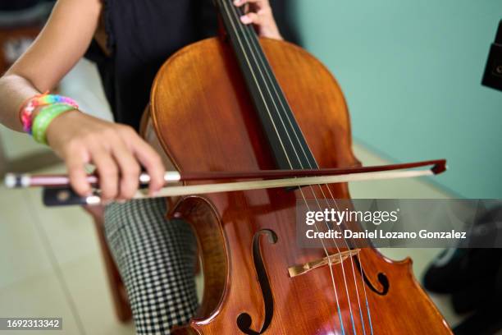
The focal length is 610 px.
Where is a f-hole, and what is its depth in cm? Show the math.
Pixel: (369, 283)
Endpoints: (354, 259), (388, 291)
Apparent size = √((388 − 354)² + (291 − 259)²) = 47 px
Real size ≈ 5.9 cm
Distance from the camera = focal length × real size ÷ apparent size = 610 × 5.9 ÷ 47 = 76.6 cm
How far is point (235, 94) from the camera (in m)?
0.893
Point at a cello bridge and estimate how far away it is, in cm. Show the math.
Pixel: (321, 262)
Endpoints: (289, 273), (359, 250)
Apparent size = √((359 − 289)² + (273 − 250)²) = 74 px
Real size ≈ 8.8 cm
Distance from the camera = focal length × real size ÷ apparent size = 610 × 8.8 ÷ 74 = 72.5 cm
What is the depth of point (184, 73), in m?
0.884
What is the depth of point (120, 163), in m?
0.602
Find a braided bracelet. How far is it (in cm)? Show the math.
Pixel: (39, 103)
Endpoints: (20, 117), (70, 98)
Apparent size = √((70 − 20)² + (117 − 98)²) = 53 px
Real size ≈ 6.1 cm
Distance from the camera = focal length × real size ÷ apparent size = 610 × 6.1 ÷ 53 = 70.2 cm
